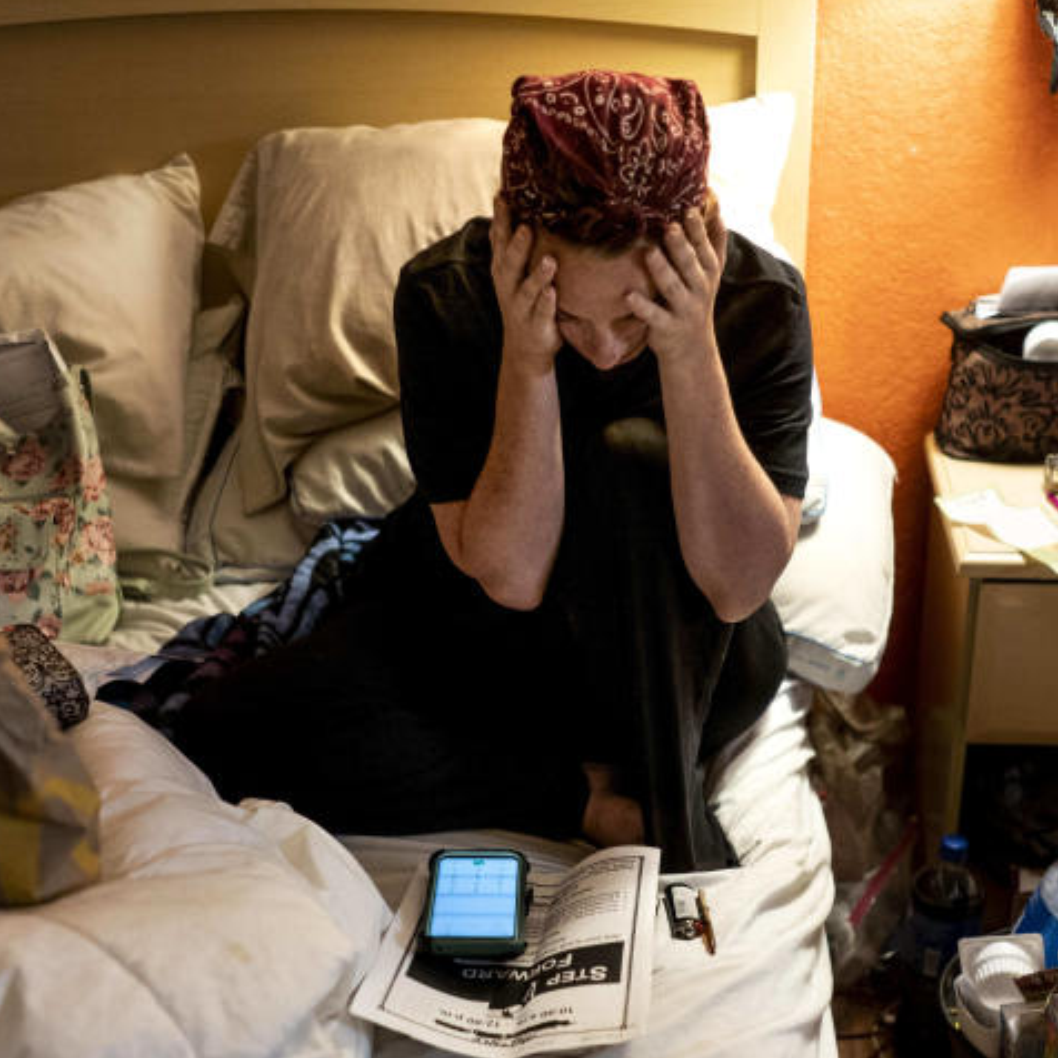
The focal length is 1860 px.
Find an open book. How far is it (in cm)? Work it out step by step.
Location: (541, 979)
Opposite edges: (356, 1016), (656, 925)
Apparent span = sqrt((656 - 356)^2 + (1016 - 925)^2) = 313 px
Real span: about 23.8 cm
Depth = focal length * real span / apparent span = 1860 * 23.8 / 313 = 141.4 cm
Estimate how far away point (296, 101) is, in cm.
228.8
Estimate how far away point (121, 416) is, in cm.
211.9
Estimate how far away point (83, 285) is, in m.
2.125
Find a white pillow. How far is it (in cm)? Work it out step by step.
Location: (354, 258)
Opposite edges: (247, 356), (785, 94)
Apparent span = sqrt((785 - 247)^2 + (356 - 94)^2) = 598 px
Real span: about 67.6 cm
Depth = focal length * real span / apparent span = 1860 * 67.6 / 598 = 210.3 cm
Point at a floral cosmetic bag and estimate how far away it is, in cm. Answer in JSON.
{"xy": [12, 483], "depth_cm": 204.5}
